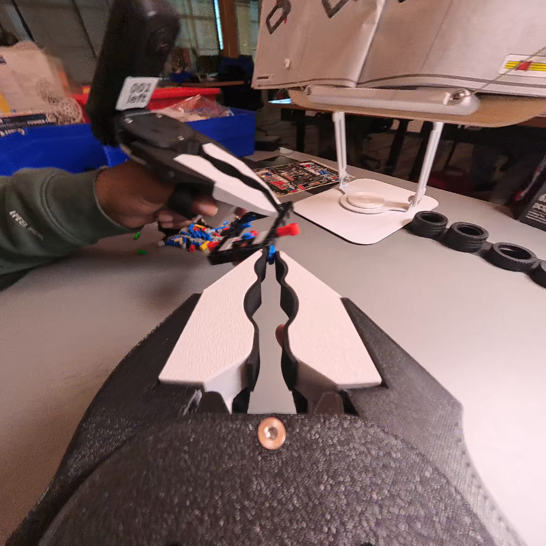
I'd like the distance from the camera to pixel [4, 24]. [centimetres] 379.6
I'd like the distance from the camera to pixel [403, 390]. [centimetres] 6.2
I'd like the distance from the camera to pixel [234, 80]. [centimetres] 292.2
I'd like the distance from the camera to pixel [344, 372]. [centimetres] 6.6
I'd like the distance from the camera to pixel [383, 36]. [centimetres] 25.5
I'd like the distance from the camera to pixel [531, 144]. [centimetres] 118.8
